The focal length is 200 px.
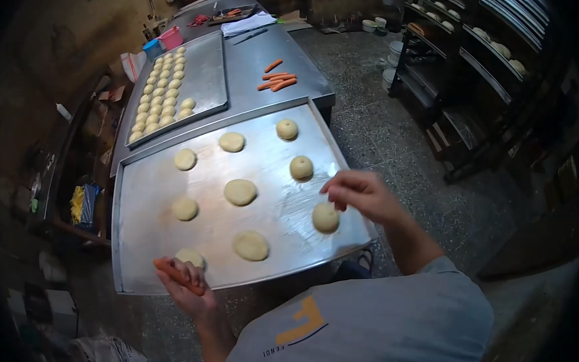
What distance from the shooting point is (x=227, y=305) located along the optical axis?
1.181m

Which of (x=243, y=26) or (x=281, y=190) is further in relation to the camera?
(x=243, y=26)

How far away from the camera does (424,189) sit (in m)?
1.338

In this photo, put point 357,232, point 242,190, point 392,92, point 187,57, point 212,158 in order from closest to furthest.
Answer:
point 357,232 < point 242,190 < point 212,158 < point 187,57 < point 392,92

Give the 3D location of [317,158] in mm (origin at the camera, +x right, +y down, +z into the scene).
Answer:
(70, -57, 508)

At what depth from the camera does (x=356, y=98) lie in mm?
1781

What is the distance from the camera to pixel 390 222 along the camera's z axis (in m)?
0.251

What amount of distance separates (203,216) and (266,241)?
0.165m

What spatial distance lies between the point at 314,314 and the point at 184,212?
0.386 m

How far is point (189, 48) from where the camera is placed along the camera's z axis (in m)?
0.879

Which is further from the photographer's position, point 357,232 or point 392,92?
point 392,92

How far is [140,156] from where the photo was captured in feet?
1.853

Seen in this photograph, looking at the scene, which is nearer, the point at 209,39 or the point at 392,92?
the point at 209,39

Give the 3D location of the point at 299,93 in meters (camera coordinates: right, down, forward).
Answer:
(0.035, -0.283, 0.616)

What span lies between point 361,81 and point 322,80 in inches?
61.06

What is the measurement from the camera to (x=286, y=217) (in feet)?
1.479

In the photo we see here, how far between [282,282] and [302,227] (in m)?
0.934

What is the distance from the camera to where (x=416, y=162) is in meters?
1.432

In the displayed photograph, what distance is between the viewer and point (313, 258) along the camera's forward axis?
408 mm

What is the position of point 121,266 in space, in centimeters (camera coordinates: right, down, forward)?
(-50.1, 26.6, 41.4)

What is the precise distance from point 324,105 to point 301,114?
0.250ft

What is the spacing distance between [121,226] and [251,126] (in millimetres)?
518

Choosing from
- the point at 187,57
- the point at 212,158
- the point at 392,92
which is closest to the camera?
the point at 212,158
